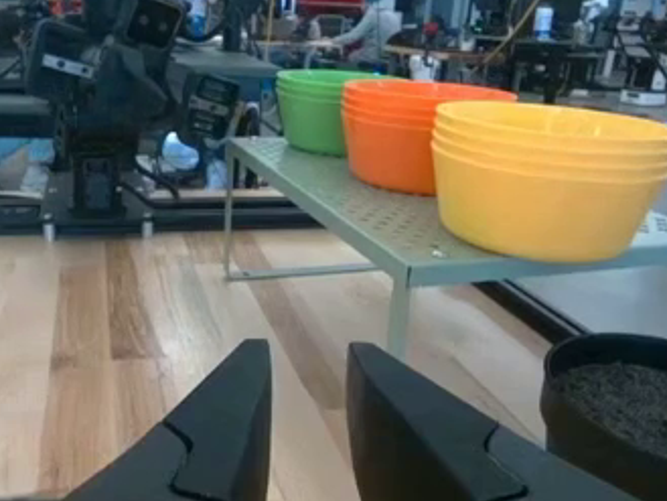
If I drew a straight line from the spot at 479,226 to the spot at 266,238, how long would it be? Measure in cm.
43.7
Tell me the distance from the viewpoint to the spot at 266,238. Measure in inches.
29.8
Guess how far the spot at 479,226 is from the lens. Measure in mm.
348
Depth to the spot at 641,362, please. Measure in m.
0.367
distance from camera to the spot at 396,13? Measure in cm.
402.0
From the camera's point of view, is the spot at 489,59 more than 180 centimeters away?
yep
